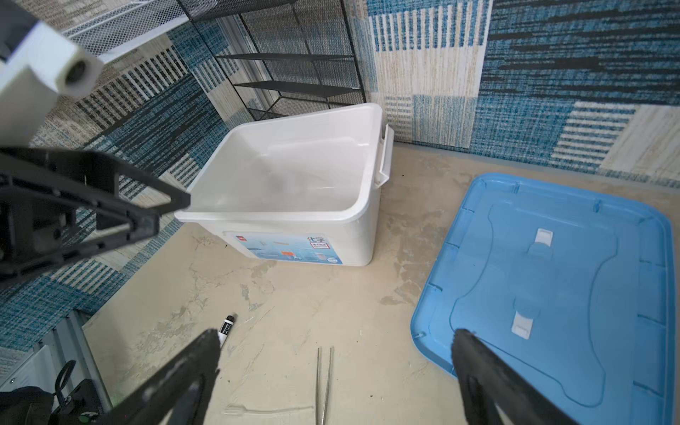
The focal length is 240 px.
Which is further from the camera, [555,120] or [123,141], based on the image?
[123,141]

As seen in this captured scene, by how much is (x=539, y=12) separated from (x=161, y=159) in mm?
822

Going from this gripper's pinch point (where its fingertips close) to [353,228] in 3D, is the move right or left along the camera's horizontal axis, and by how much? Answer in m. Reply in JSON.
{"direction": "right", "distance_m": 0.024}

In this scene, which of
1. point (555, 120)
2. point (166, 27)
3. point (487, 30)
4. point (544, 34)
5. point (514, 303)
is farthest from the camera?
point (166, 27)

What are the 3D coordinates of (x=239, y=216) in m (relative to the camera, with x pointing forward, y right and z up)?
(0.336, -0.136, -0.009)

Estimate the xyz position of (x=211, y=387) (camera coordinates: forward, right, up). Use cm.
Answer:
(9.0, -4.7, -6.3)

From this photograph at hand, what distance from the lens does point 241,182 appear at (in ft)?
1.635

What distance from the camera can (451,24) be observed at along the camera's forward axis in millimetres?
404

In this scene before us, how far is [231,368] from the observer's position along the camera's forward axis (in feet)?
1.277

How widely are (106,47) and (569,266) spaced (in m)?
0.889

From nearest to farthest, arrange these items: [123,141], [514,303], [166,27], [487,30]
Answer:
[514,303] → [487,30] → [166,27] → [123,141]

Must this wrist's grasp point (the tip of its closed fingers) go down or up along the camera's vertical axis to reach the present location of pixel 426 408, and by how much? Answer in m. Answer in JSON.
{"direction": "down", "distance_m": 0.178}

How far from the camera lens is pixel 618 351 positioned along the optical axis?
0.271 meters

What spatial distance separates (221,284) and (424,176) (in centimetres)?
47.5

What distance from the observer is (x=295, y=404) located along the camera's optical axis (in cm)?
33.4

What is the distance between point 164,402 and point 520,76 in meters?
0.550

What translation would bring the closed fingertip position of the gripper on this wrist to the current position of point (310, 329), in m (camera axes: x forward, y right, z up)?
(0.295, -0.041, -0.132)

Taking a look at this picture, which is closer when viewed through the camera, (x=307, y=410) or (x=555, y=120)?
(x=307, y=410)

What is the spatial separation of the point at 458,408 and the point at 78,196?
0.401 metres

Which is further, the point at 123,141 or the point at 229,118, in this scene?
the point at 229,118

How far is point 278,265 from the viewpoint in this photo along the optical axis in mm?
481

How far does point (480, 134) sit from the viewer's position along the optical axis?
50.2cm

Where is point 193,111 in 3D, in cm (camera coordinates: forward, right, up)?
(66.7, -39.8, 25.7)

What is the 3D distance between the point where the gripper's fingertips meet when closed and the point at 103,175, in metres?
0.245

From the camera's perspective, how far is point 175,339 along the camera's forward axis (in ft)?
1.475

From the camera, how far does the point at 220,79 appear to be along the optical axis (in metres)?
0.702

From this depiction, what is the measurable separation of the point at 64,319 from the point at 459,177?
3.112 ft
